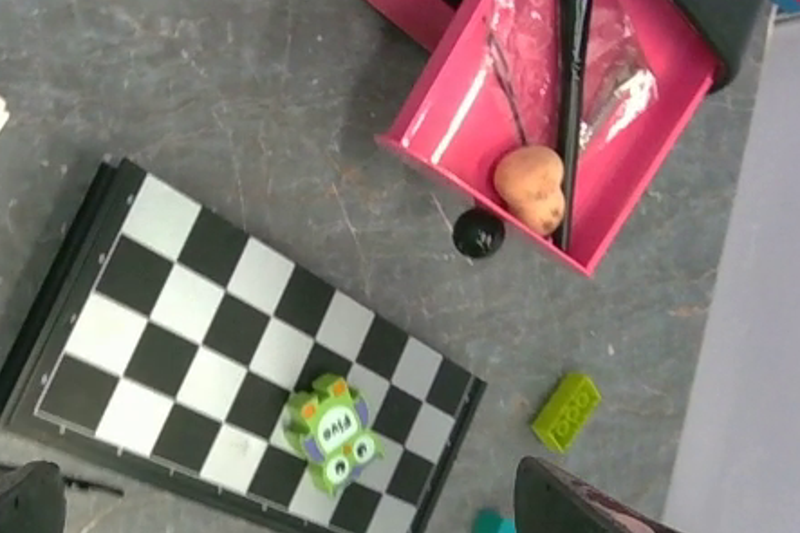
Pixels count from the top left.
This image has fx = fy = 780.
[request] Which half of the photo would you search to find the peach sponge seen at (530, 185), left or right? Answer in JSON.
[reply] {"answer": "right"}
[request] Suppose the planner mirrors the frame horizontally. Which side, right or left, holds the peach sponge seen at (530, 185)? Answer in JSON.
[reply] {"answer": "left"}
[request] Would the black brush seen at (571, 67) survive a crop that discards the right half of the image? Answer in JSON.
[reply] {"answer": "no"}
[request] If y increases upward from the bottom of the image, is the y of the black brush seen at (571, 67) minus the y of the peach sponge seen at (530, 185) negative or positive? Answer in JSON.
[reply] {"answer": "positive"}
